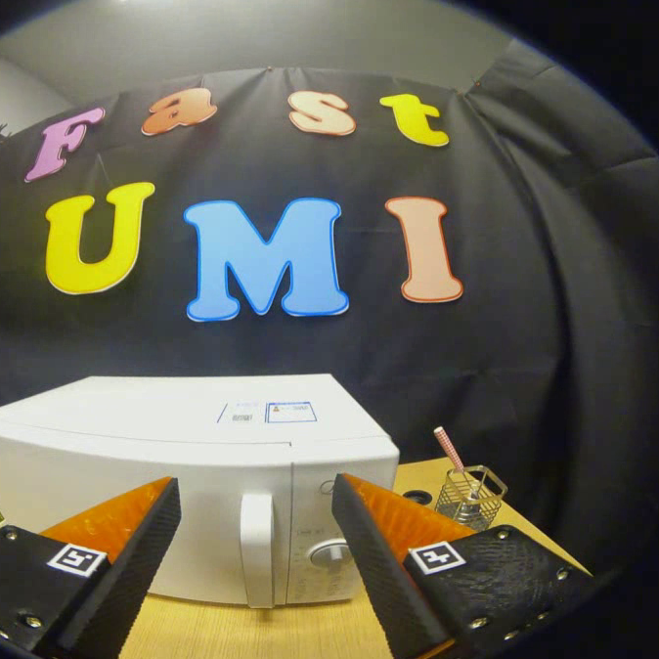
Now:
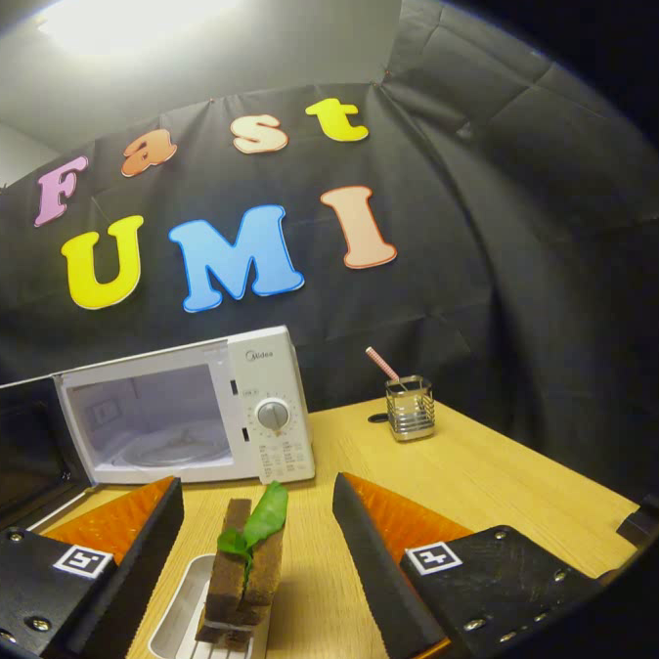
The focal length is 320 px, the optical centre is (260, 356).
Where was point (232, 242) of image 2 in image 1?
[266, 238]
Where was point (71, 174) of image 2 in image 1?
[82, 126]
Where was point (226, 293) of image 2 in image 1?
[246, 304]
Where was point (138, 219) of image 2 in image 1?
[148, 187]
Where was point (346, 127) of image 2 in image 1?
[425, 129]
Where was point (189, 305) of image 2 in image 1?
[194, 311]
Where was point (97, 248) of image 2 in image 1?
[89, 217]
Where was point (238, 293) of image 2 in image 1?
[261, 307]
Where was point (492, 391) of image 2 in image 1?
[521, 464]
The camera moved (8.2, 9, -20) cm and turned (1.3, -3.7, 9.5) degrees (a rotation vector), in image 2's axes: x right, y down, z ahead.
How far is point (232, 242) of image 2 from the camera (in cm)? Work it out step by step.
In image 1: (266, 238)
Lens distortion: too large to triangulate
Depth by eye ≈ 82.7 cm
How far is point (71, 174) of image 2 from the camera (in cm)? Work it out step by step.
In image 1: (82, 126)
Lens distortion: too large to triangulate
Depth by eye ≈ 87.8 cm
